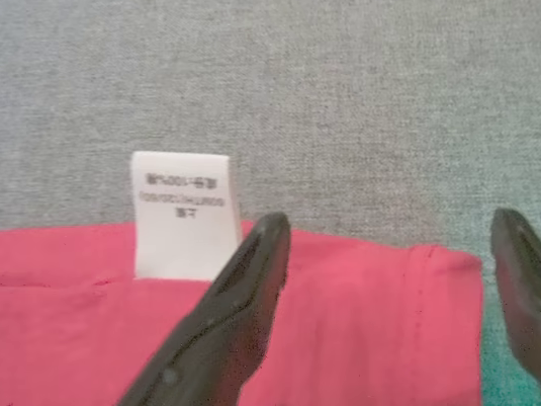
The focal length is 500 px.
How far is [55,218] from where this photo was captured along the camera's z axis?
0.168 meters

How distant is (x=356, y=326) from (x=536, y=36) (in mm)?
114

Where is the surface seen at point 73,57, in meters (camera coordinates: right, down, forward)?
(-0.071, -0.054, 0.202)

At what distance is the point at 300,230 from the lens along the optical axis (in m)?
0.140

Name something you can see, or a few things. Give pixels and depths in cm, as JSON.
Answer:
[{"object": "label", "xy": [182, 213], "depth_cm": 12.8}]

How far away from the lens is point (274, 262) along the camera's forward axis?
9.8 centimetres

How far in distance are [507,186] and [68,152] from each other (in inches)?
5.49

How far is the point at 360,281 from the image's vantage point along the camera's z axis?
123 millimetres

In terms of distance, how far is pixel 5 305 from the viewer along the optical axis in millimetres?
151

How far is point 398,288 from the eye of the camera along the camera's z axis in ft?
0.392

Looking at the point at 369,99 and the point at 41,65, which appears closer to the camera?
the point at 369,99

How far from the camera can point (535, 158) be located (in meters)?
0.133

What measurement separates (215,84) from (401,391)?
116 millimetres

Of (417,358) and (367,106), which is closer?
(417,358)

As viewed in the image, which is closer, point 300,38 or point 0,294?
point 0,294

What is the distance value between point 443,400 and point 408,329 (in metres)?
0.017

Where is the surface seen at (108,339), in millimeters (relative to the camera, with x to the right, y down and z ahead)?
(-39, 34, 137)

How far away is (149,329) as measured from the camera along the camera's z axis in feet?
0.441
